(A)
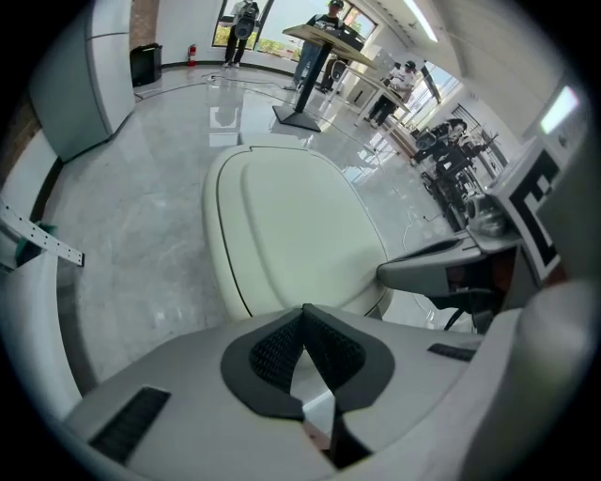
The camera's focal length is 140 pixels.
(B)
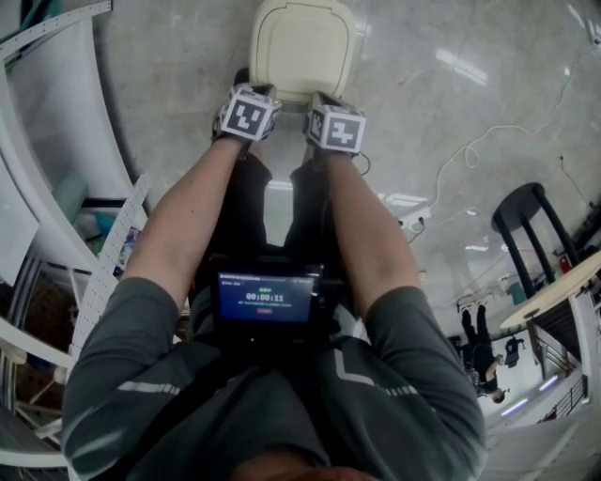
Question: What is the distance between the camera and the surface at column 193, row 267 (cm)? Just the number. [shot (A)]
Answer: 40.8

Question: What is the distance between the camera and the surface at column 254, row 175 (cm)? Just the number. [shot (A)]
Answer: 14.9

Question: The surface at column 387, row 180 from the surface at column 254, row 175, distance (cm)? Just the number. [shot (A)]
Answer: 150.5

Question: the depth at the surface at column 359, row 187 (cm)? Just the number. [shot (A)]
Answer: 92.8

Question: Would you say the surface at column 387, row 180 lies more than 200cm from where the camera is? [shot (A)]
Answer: No.

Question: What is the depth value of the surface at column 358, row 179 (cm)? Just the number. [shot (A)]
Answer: 97.8

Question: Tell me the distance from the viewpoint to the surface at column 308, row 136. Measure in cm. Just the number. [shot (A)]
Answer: 99.6

